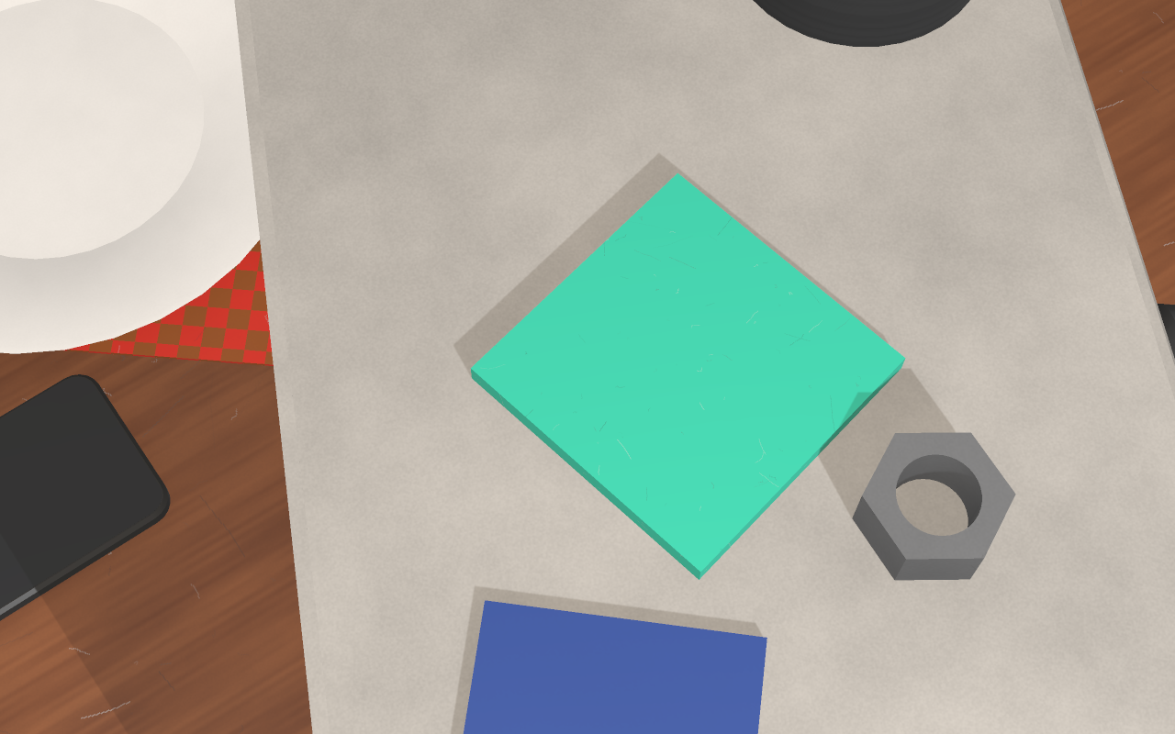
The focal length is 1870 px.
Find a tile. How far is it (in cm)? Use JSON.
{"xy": [688, 372], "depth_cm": 47.1}
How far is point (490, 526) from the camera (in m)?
0.461
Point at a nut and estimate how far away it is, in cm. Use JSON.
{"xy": [949, 469], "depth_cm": 45.8}
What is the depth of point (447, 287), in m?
0.487
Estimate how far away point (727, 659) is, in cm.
44.5
